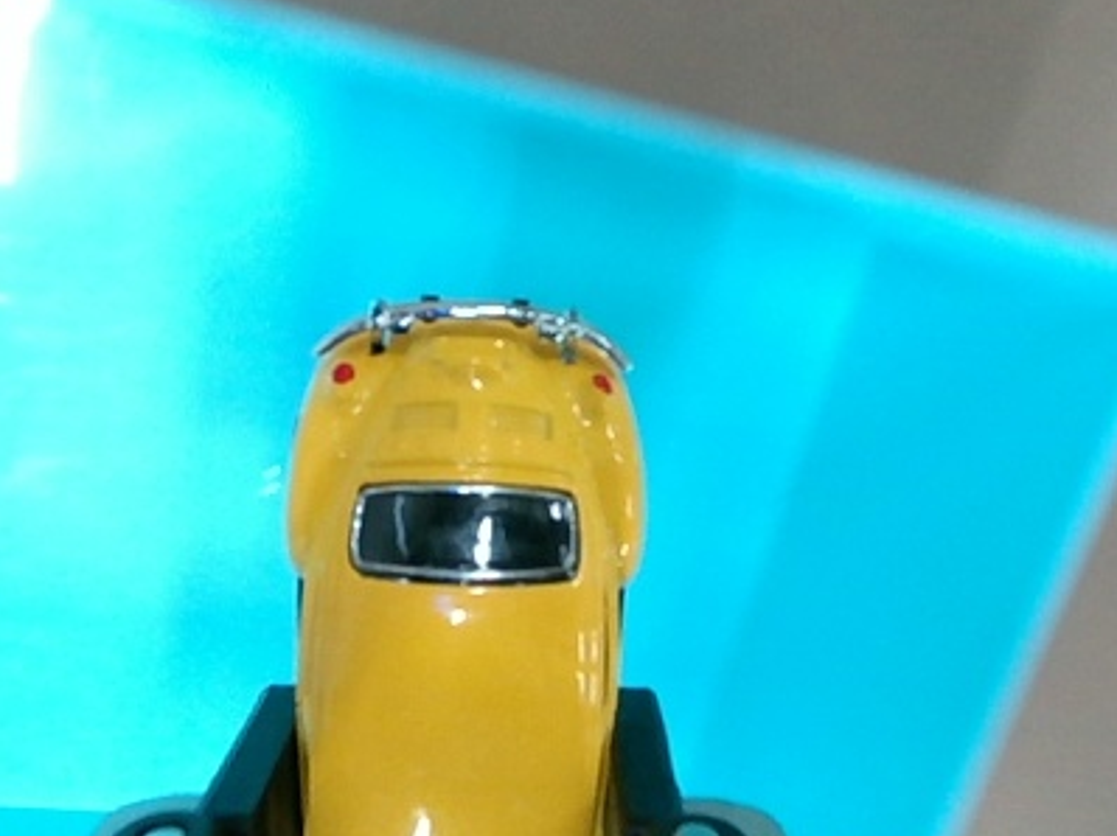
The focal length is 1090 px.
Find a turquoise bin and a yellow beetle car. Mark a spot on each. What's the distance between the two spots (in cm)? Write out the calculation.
Turquoise bin: pixel (1, 220), depth ≈ 25.1 cm
Yellow beetle car: pixel (464, 514), depth ≈ 12.7 cm
Gap in the image plane ≈ 12.4 cm
Depth gap = 25.1 - 12.7 = 12.4 cm
Distance = sqrt(gap in the image plane^2 + depth gap^2) = sqrt(12.4^2 + 12.4^2) = 17.5 cm
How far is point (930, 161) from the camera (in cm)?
30.8
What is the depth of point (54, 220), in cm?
25.4
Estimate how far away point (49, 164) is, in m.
0.250
